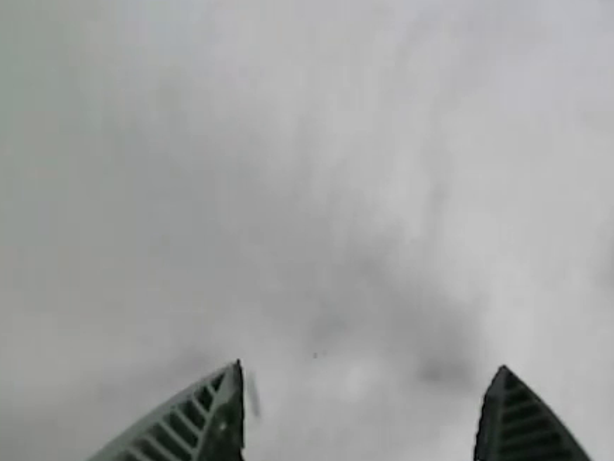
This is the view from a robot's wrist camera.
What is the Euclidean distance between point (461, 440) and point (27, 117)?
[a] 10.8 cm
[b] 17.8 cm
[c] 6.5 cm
a
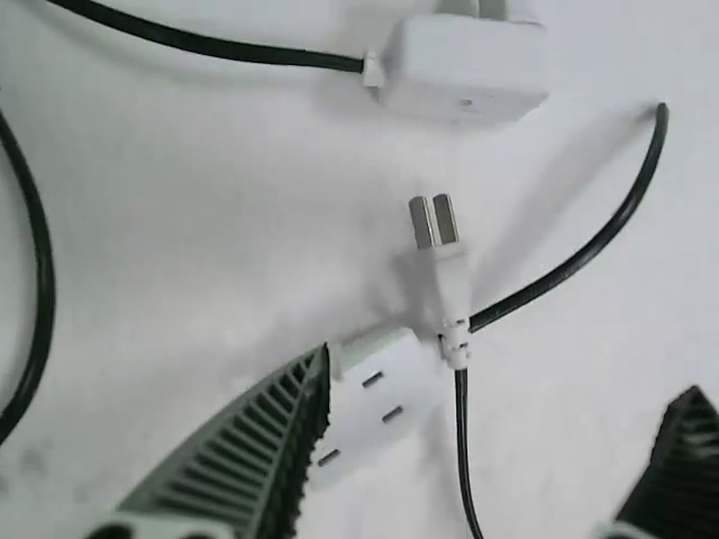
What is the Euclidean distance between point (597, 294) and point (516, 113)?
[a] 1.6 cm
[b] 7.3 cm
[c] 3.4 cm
b
